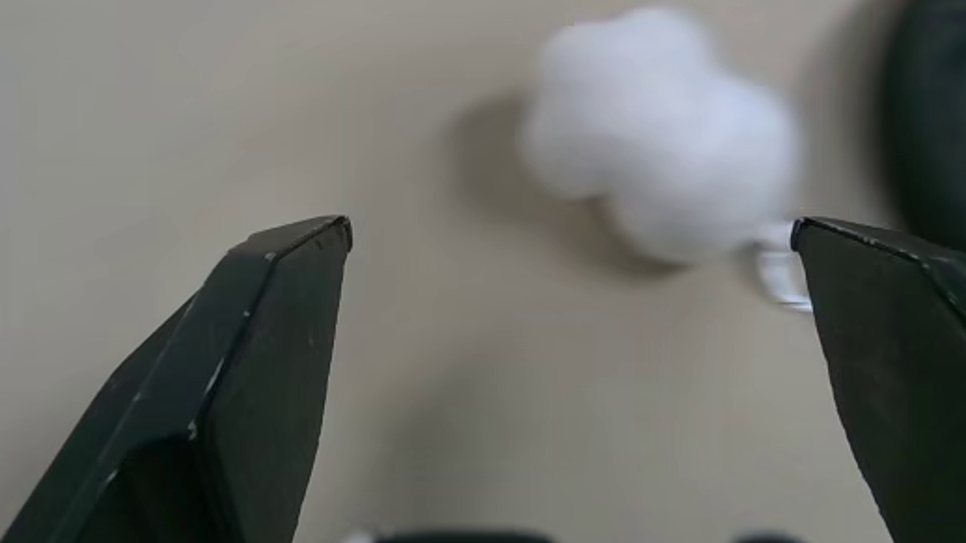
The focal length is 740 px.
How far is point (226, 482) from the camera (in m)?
0.062
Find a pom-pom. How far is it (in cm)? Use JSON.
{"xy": [661, 133], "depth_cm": 15.4}
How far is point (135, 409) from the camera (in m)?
0.061
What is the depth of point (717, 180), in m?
0.155
